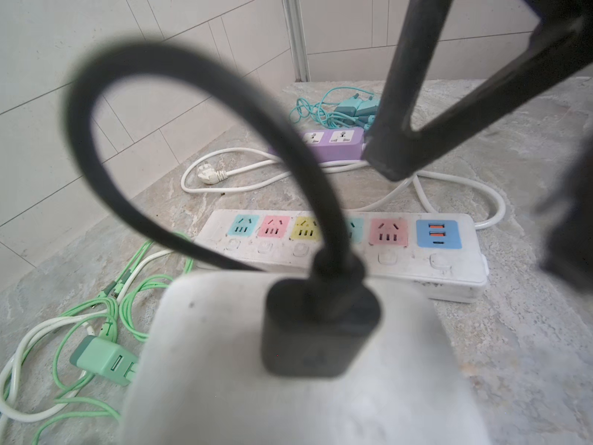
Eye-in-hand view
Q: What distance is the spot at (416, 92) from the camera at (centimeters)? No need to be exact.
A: About 8 centimeters
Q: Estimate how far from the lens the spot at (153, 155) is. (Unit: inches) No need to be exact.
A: About 21 inches
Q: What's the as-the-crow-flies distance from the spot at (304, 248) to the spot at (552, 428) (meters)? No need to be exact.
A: About 0.21 meters
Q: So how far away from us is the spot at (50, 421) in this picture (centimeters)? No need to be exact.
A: About 22 centimeters
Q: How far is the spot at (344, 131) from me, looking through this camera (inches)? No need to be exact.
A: About 17 inches
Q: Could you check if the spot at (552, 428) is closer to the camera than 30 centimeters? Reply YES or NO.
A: YES
